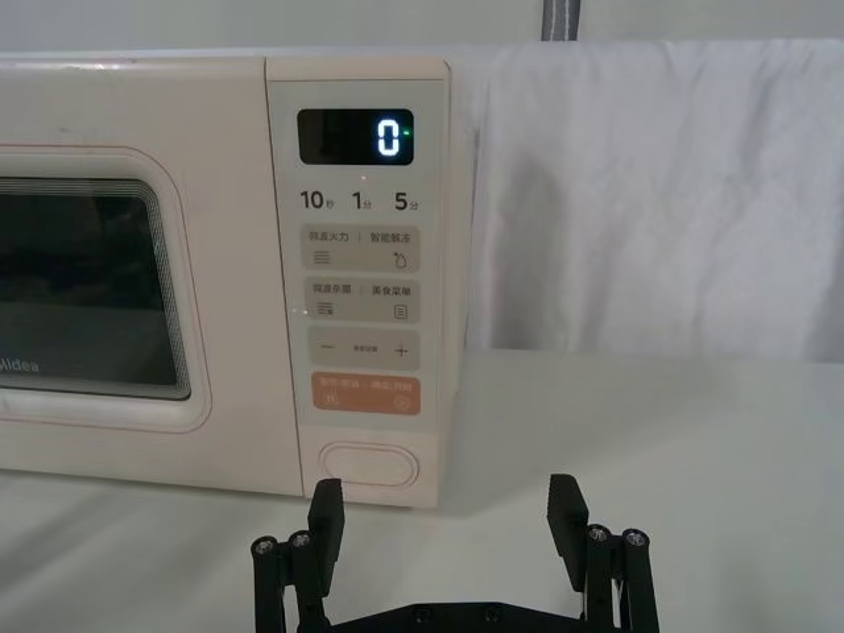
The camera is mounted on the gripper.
The depth of the wide oval cream button is 12 in.
The physical length of the wide oval cream button comes to roughly 2 in.
